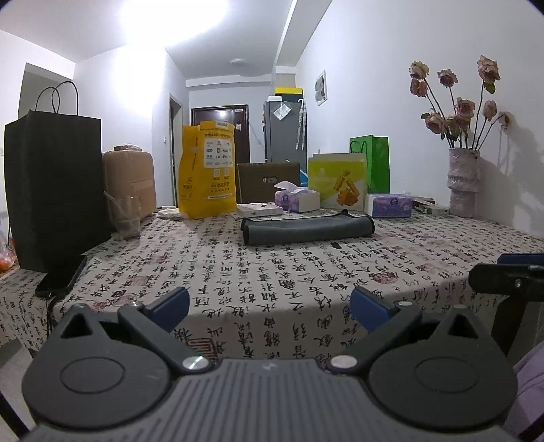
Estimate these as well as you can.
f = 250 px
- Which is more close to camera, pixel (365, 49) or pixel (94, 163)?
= pixel (94, 163)
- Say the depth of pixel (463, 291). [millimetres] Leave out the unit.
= 306
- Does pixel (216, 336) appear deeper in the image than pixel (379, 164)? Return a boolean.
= False
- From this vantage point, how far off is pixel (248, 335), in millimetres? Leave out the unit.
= 285
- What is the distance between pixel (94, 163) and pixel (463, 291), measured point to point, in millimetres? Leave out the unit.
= 811
